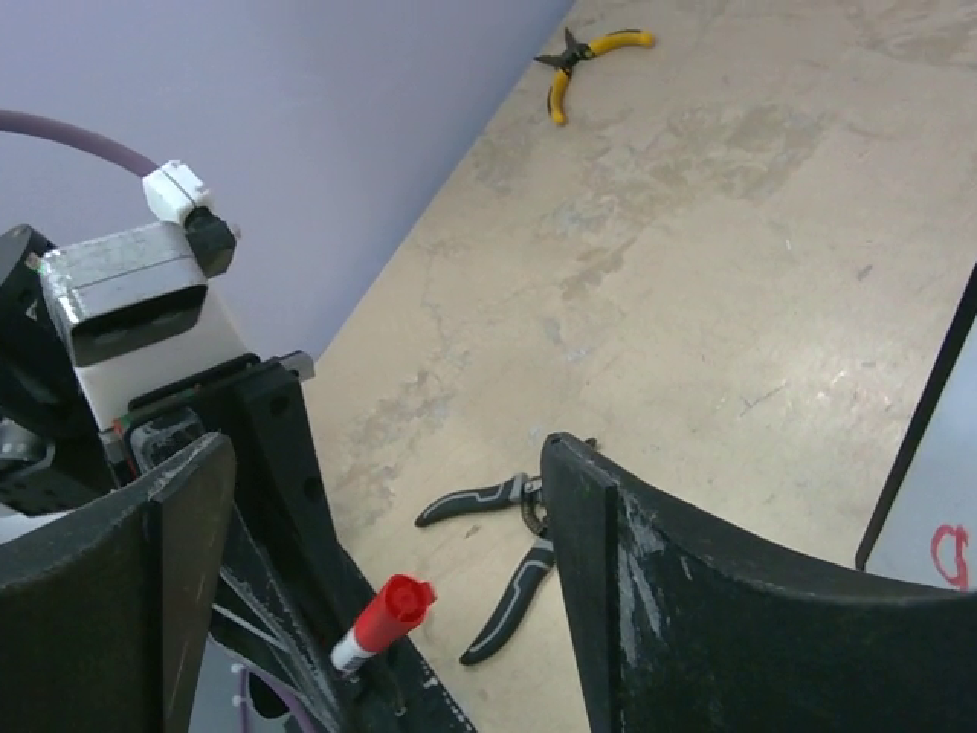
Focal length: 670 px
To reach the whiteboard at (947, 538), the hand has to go right.
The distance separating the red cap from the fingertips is 4 cm.
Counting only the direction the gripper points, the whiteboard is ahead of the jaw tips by 3 cm.
